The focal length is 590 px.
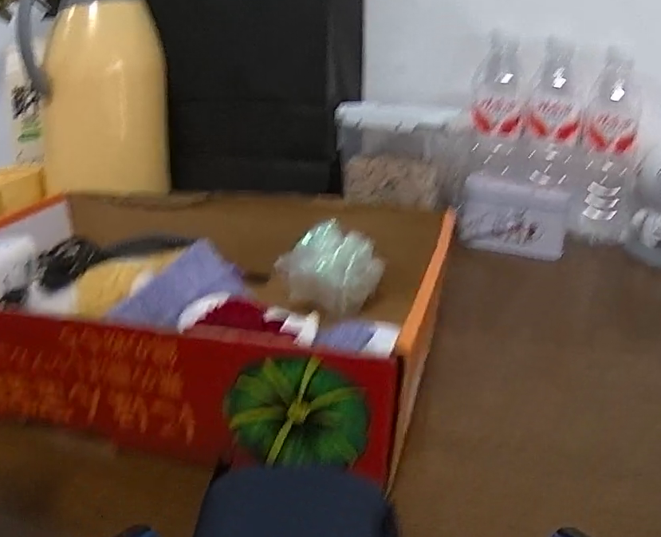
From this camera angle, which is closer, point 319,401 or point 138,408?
point 319,401

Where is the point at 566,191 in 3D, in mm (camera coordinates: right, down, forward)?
(252, -91, 607)

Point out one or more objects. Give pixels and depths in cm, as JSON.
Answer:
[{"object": "worktop", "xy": [595, 415], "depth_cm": 29.8}]

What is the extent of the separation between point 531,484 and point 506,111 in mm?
468

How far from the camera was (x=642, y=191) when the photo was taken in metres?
0.587

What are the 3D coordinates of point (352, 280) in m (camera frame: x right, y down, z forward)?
(0.014, 0.008, 0.376)

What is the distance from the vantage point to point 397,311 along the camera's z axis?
411 millimetres

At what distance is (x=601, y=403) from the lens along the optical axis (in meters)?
0.310

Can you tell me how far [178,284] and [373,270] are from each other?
0.131 metres

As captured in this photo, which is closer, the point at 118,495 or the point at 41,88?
the point at 118,495

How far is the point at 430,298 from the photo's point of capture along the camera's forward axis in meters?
0.257

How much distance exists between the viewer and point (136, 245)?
14.10 inches

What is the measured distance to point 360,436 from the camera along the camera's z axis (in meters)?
0.218

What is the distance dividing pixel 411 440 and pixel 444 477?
3.0 cm

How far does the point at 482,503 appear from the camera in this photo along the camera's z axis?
0.760ft

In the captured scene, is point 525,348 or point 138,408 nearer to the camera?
point 138,408

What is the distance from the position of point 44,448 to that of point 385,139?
1.419 feet

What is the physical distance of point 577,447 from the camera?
0.269 metres
